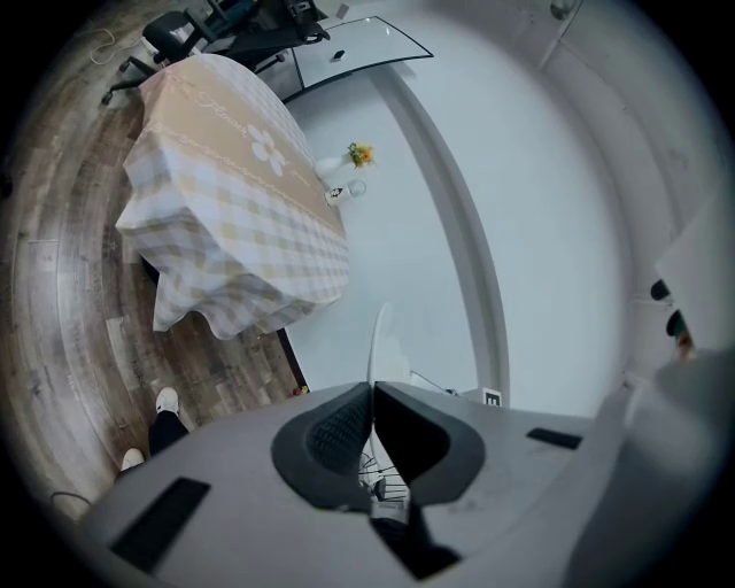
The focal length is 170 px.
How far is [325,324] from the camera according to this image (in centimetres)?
108.5

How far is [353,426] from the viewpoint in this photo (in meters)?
0.080

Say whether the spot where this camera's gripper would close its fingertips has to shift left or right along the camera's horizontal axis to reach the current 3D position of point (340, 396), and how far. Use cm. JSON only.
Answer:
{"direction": "left", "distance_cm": 2.3}

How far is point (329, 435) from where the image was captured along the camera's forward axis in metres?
0.063

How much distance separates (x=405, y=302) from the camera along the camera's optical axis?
100.6 centimetres

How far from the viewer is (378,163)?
3.181 ft

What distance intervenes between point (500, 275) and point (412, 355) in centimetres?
68.1

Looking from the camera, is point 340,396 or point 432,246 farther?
point 432,246

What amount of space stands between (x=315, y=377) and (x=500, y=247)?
139.9cm

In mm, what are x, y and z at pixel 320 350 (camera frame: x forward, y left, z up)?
(1102, 312, -388)

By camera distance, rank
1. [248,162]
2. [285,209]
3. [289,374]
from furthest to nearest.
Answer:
[289,374]
[285,209]
[248,162]

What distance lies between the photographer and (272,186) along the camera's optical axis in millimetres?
379

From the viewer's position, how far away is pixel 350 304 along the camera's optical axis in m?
1.054

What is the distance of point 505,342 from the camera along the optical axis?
2.674 ft

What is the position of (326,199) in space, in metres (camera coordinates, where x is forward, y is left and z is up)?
(0.816, 0.211, 0.482)

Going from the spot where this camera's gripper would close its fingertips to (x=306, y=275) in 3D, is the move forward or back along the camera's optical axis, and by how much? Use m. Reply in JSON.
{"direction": "forward", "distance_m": 0.336}

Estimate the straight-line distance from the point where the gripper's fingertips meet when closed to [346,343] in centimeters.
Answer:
101.3

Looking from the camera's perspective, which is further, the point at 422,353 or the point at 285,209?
the point at 422,353

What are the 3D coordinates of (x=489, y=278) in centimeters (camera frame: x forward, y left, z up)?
(85.1, -68.1, 8.0)

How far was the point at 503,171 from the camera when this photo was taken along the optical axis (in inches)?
28.24

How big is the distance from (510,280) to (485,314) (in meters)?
0.256

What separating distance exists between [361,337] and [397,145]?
1.285 metres

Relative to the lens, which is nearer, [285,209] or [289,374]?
[285,209]

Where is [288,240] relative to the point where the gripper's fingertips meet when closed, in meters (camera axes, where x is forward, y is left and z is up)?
(0.295, 0.207, 0.185)

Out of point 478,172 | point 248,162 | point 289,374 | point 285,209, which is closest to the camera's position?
point 248,162

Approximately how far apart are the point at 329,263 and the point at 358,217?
527 mm

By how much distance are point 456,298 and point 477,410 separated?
3.324 ft
